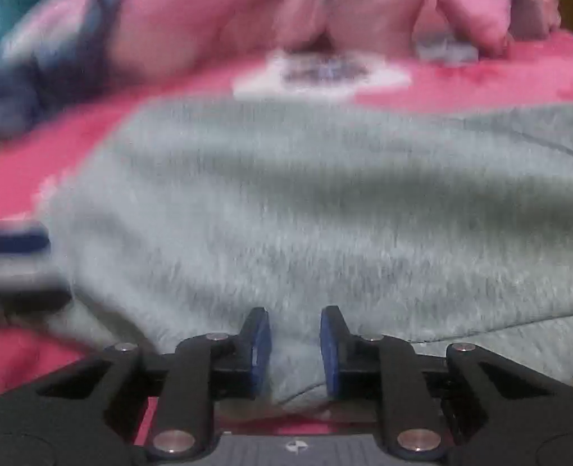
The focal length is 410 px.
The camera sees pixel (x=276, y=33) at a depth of 0.648 m.
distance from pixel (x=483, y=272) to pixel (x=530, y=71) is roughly 0.546 m
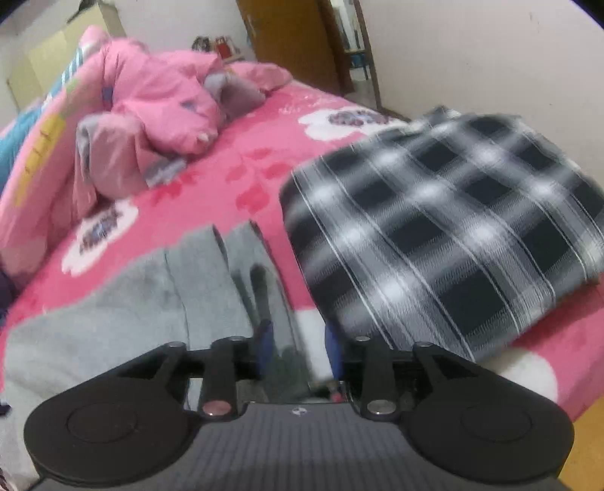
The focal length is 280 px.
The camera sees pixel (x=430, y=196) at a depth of 0.180 m.
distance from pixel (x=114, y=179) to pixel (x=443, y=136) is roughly 0.640 m
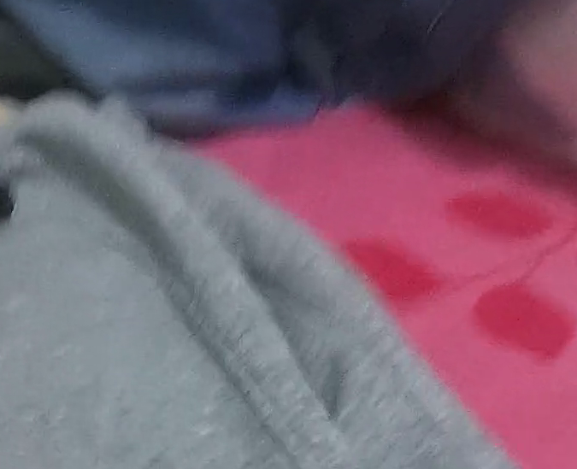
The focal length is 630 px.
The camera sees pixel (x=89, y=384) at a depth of 0.196 m.
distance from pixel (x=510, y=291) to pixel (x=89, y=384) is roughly 0.193 m
